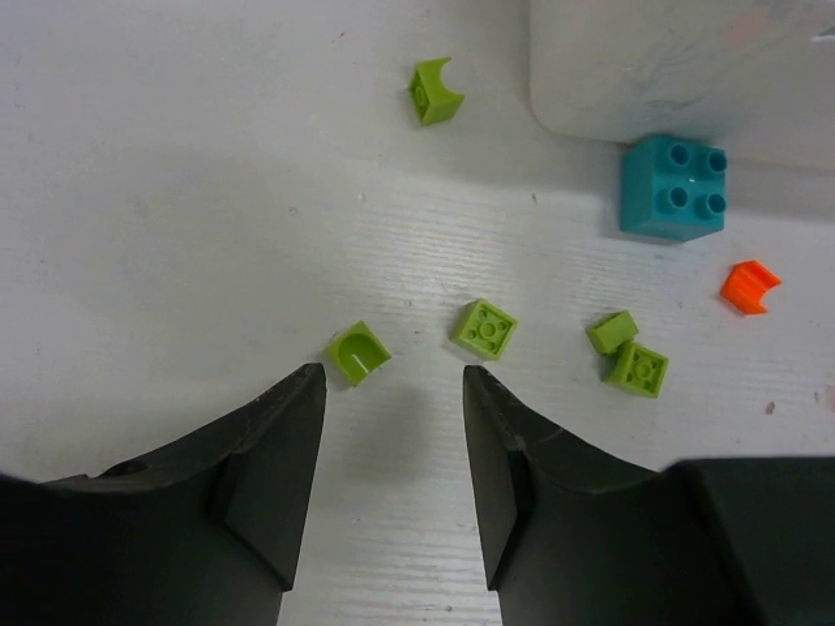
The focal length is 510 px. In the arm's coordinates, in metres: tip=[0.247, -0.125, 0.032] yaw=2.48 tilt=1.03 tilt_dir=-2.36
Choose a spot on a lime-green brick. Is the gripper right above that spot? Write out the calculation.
Lime-green brick: pixel (485, 329)
Going straight down, the gripper lands at: (387, 377)
Gap right in the image ≈ 0.032 m
Gap up in the image ≈ 0.016 m
Image right, in the arm's axes = (cos(yaw), sin(yaw)) = (cos(2.48), sin(2.48)) = (-0.789, 0.614)
Image up, in the arm's axes = (-sin(yaw), cos(yaw)) = (-0.614, -0.789)
Move = gap right * image right + gap up * image up = 0.032 * (-0.789, 0.614) + 0.016 * (-0.614, -0.789) = (-0.035, 0.007) m
New position = tip + move = (0.247, -0.125) + (-0.035, 0.007) = (0.212, -0.118) m
Length of the move = sqrt((-0.035)^2 + 0.007^2) = 0.036 m
Lined up (within 0.02 m)? 0.036 >= 0.02, so no
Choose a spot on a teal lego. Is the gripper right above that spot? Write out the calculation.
Teal lego: pixel (673, 201)
Going straight down, the gripper lands at: (387, 377)
Gap right in the image ≈ 0.103 m
Gap up in the image ≈ 0.063 m
Image right, in the arm's axes = (cos(yaw), sin(yaw)) = (cos(2.48), sin(2.48)) = (-0.789, 0.614)
Image up, in the arm's axes = (-sin(yaw), cos(yaw)) = (-0.614, -0.789)
Move = gap right * image right + gap up * image up = 0.103 * (-0.789, 0.614) + 0.063 * (-0.614, -0.789) = (-0.120, 0.014) m
New position = tip + move = (0.247, -0.125) + (-0.120, 0.014) = (0.127, -0.111) m
Length of the move = sqrt((-0.120)^2 + 0.014^2) = 0.121 m
Lined up (within 0.02 m)? 0.121 >= 0.02, so no
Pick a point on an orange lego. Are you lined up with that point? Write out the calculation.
Orange lego: pixel (749, 281)
Going straight down, the gripper lands at: (387, 377)
Gap right in the image ≈ 0.148 m
Gap up in the image ≈ 0.038 m
Image right, in the arm's axes = (cos(yaw), sin(yaw)) = (cos(2.48), sin(2.48)) = (-0.789, 0.614)
Image up, in the arm's axes = (-sin(yaw), cos(yaw)) = (-0.614, -0.789)
Move = gap right * image right + gap up * image up = 0.148 * (-0.789, 0.614) + 0.038 * (-0.614, -0.789) = (-0.140, 0.061) m
New position = tip + move = (0.247, -0.125) + (-0.140, 0.061) = (0.107, -0.064) m
Length of the move = sqrt((-0.140)^2 + 0.061^2) = 0.153 m
Lined up (within 0.02 m)? 0.153 >= 0.02, so no
